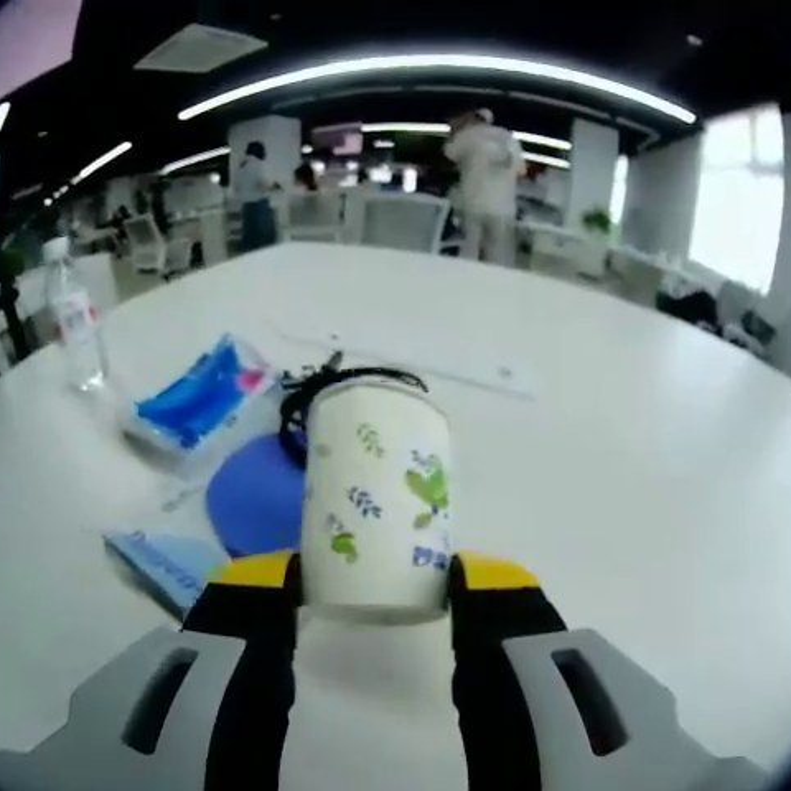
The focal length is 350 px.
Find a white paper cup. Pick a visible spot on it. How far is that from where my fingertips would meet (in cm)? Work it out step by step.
Where the fingertips would meet: at (400, 544), depth ≈ 12.8 cm
White paper cup: at (376, 495), depth ≈ 10.5 cm
Forward = object depth − fingertip depth = 10.5 − 12.8 = -2.3 cm
Right of the fingertips ≈ -1.0 cm
Down from the fingertips ≈ -2.7 cm
Total distance = √(forward² + right² + down²) = √((-2.3)² + (-1.0)² + (-2.7)²) = 3.7 cm
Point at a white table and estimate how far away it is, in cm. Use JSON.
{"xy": [651, 462], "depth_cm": 23.4}
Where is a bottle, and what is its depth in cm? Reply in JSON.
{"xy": [74, 322], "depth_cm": 26.4}
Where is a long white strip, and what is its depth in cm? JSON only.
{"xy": [470, 371], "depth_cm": 34.6}
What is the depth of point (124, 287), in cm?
259.3
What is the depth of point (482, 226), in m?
2.171
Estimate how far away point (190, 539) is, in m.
0.168
